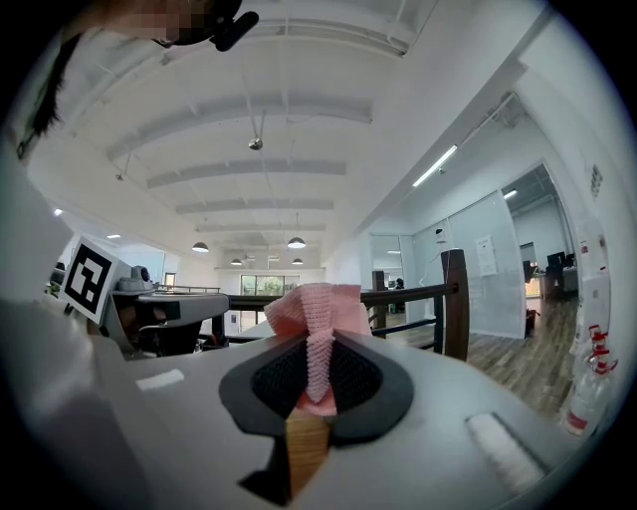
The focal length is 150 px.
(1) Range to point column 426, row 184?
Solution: 3.21m
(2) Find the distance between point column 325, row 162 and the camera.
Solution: 3.32m
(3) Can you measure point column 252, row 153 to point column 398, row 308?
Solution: 6.18m
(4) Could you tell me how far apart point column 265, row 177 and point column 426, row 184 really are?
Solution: 4.21m
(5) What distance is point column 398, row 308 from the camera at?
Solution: 4.65m
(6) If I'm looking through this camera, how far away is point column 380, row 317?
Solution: 2.34m
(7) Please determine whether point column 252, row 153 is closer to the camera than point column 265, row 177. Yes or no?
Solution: Yes
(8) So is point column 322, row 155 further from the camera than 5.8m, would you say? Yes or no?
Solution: No
